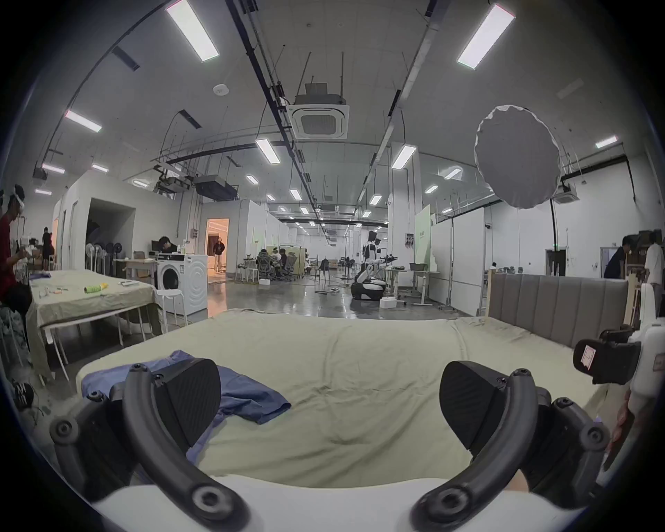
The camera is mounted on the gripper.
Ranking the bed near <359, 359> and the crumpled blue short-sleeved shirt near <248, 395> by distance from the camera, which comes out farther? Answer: The bed.
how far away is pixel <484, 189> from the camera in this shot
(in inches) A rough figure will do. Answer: 292 in.
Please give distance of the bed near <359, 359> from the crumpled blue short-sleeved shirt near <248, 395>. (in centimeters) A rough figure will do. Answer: 43 cm.
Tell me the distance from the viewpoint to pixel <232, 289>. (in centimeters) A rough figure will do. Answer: 484 cm.
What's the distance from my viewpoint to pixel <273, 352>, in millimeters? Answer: 708 mm.
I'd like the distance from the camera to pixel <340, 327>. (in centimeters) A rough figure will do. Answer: 108 cm.
